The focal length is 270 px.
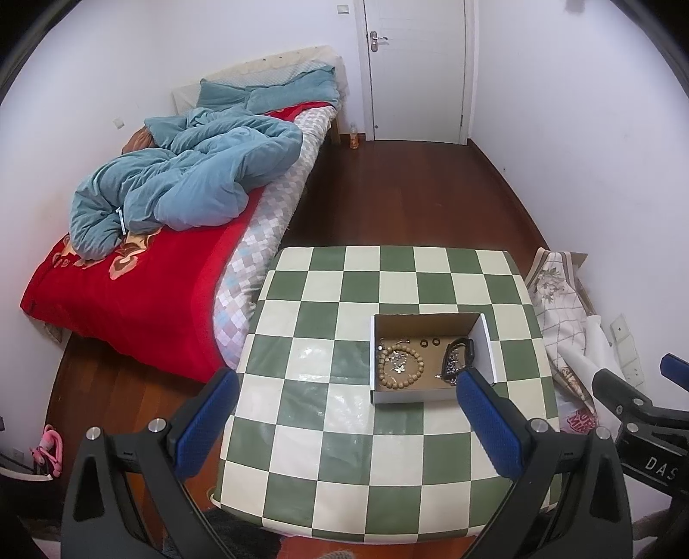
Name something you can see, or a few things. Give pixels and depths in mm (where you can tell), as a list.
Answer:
- table [327, 434]: 356 mm
- bed [142, 283]: 520 mm
- wooden bead bracelet [400, 364]
- white door [416, 69]
- blue quilt [185, 180]: 558 mm
- shallow cardboard box [416, 395]: 337 mm

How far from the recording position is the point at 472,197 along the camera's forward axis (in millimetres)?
1470

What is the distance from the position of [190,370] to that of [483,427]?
2.407ft

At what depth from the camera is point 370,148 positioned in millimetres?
2005

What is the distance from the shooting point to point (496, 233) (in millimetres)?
1255

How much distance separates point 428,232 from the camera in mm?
1280

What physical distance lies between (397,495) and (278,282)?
46.0 centimetres

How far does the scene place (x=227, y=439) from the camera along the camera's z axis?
0.35m

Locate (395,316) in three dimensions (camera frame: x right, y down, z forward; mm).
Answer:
(75, 38, 399)

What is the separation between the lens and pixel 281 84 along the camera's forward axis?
1.58 m

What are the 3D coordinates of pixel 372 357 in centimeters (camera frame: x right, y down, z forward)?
(3.6, 9.0, 35.6)

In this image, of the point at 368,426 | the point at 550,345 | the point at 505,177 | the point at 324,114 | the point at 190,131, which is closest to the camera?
the point at 368,426

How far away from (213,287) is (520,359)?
24.32 inches

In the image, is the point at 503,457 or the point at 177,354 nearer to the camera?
the point at 503,457

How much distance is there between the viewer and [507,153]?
1.35 m

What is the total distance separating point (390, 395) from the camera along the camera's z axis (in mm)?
341

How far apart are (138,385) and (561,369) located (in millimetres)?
1606

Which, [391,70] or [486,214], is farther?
[391,70]
